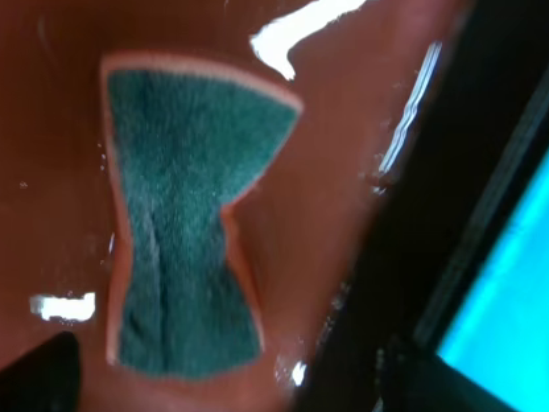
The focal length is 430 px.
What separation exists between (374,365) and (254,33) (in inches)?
5.21

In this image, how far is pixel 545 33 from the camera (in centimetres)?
14.3

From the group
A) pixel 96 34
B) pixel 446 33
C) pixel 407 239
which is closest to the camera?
pixel 96 34

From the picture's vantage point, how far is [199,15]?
0.12 m

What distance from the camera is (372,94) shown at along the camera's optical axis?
5.41 inches

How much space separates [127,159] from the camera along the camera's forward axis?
10.1cm

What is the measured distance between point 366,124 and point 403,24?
0.102 feet

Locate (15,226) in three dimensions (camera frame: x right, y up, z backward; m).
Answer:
(-0.080, -0.006, -0.125)

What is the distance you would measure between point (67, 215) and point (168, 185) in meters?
0.04

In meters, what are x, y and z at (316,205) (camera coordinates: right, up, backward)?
(0.013, 0.000, -0.146)

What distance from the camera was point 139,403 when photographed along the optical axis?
0.16 m

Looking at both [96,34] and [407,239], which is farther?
[407,239]

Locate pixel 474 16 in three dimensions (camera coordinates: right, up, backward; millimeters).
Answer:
(61, 58, -136)

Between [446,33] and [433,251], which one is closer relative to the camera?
[446,33]

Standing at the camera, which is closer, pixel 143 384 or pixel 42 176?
pixel 42 176

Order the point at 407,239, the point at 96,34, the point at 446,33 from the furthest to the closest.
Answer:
the point at 407,239 → the point at 446,33 → the point at 96,34

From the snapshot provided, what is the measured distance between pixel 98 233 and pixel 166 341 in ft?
0.13

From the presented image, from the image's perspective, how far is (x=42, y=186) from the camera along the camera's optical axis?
123 mm

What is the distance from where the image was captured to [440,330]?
0.582 ft

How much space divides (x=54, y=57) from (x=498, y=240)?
0.16 m

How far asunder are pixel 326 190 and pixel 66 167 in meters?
0.08

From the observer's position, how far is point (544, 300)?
185 millimetres

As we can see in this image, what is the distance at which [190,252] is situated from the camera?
0.12 m
